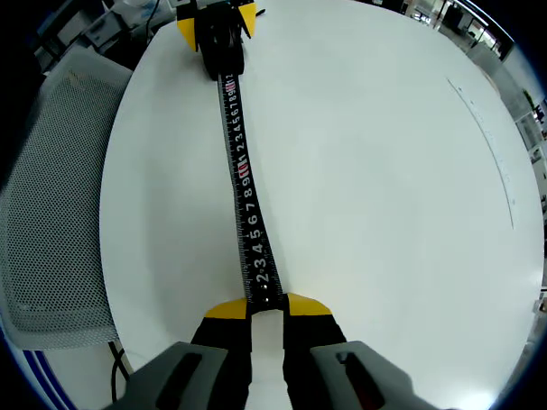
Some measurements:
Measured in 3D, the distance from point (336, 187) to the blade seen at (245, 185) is 70 millimeters.
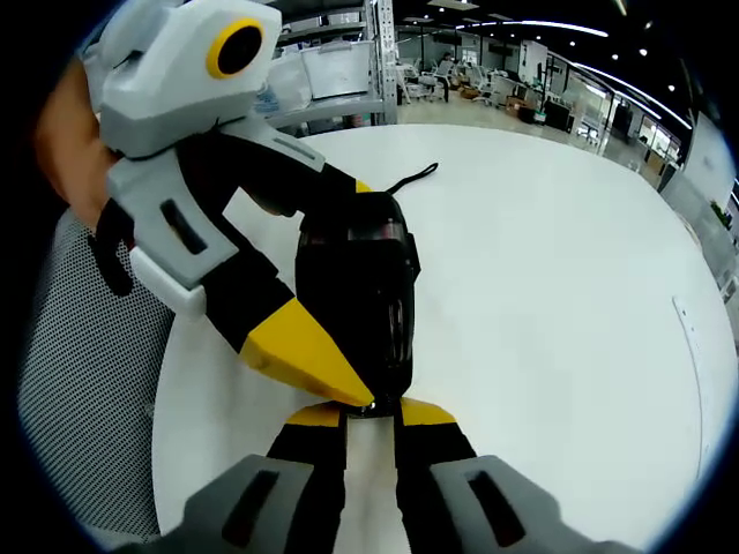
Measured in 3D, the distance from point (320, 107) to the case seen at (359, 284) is 884 millimeters.
